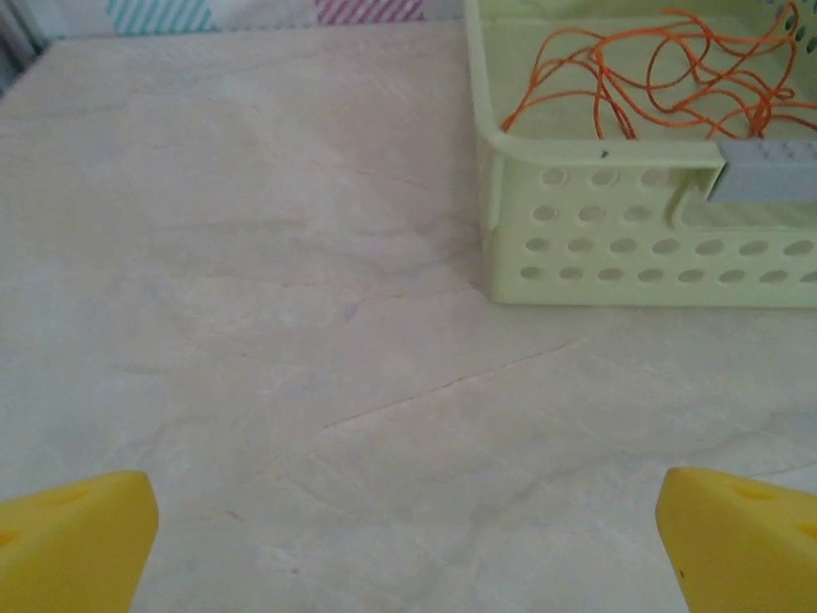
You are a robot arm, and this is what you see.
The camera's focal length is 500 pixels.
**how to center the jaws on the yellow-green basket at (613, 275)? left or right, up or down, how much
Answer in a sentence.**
Depth aside, aligning with the yellow-green basket at (613, 275) needs a move of 78 millimeters right and 2 millimeters up.

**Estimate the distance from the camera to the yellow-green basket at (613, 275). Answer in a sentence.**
Relative to the camera, the yellow-green basket at (613, 275) sits at a depth of 185 millimeters.

